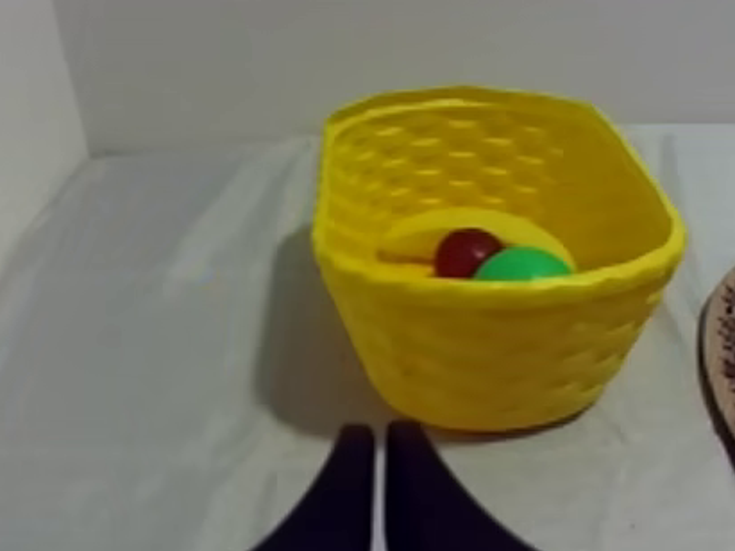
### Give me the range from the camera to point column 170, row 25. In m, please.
Approximately 0.660 meters.

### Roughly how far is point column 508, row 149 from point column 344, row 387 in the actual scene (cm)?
Straight line: 21.8 centimeters.

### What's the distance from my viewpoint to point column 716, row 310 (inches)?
Looks like 16.2 inches.

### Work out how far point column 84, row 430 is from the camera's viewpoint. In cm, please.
Somewhere near 39.8 centimeters.

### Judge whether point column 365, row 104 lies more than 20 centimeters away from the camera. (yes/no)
Yes

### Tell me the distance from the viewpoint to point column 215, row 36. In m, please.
Depth: 0.666 meters.

